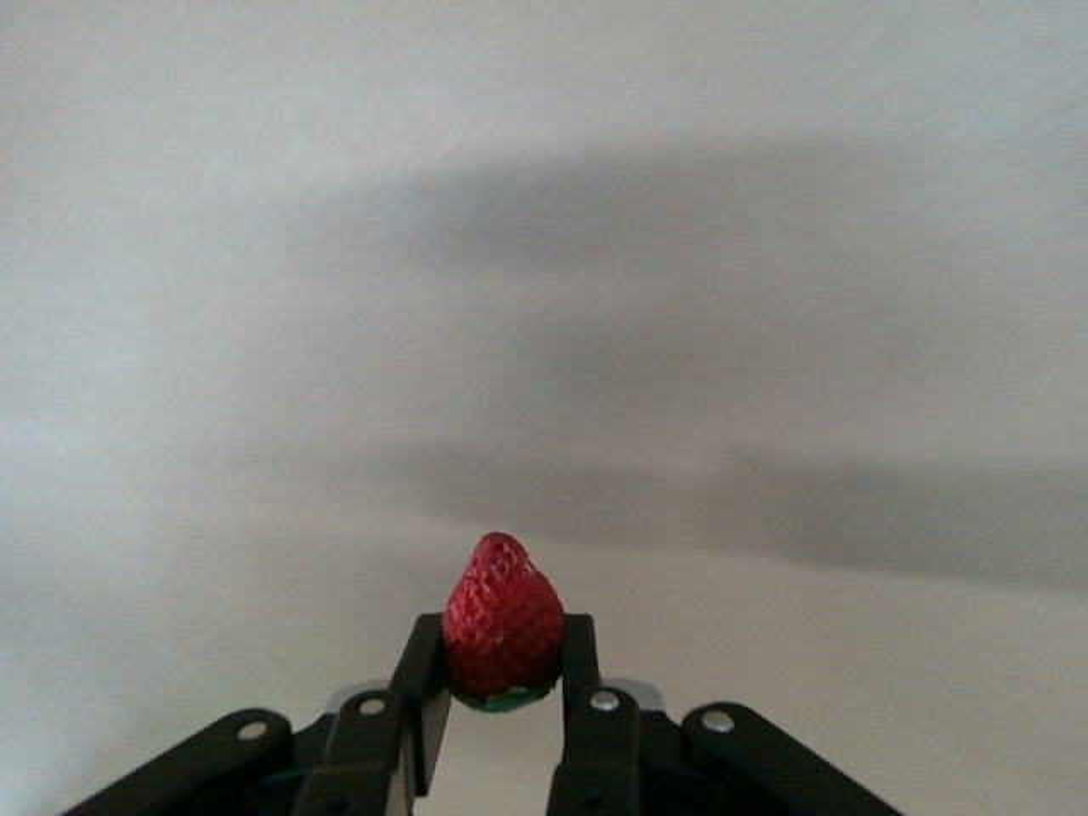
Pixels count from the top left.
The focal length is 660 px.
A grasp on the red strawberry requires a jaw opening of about 27mm.
